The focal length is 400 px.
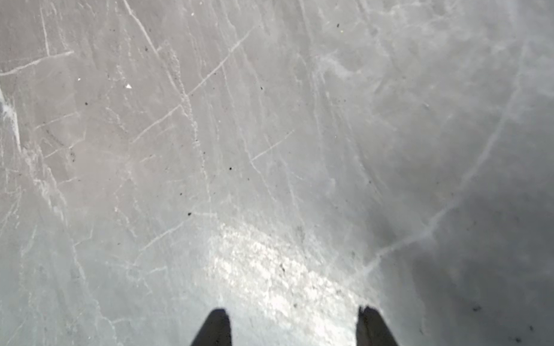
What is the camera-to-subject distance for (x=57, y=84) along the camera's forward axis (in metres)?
0.217

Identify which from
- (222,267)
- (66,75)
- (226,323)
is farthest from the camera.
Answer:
(66,75)

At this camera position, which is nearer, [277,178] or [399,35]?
[399,35]

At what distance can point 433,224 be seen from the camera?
130mm

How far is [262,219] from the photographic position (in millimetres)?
160

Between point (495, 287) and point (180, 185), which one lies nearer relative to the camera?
point (495, 287)

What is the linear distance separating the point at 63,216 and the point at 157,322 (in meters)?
0.075

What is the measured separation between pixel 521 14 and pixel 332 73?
0.063 m

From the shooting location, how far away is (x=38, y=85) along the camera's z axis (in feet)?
0.737

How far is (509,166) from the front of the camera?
11.9cm

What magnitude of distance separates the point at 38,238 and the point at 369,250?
178 millimetres

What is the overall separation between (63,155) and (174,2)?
98 mm

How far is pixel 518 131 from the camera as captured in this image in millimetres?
117

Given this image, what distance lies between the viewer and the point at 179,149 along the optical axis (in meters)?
0.179

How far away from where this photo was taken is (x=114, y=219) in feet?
0.652

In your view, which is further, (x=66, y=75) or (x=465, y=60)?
(x=66, y=75)

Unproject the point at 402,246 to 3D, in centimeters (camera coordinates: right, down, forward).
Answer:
(4.1, 2.1, 13.5)

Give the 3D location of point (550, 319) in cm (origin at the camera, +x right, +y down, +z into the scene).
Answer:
(7.7, 3.7, 11.7)

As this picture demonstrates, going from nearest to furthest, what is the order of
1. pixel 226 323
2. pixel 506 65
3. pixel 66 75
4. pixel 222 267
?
pixel 226 323 < pixel 506 65 < pixel 222 267 < pixel 66 75

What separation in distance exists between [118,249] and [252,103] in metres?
0.093

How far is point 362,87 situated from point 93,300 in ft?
0.519

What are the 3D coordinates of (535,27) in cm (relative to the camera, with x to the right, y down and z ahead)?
(7.7, -4.0, 11.2)

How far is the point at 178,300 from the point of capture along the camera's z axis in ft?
0.596
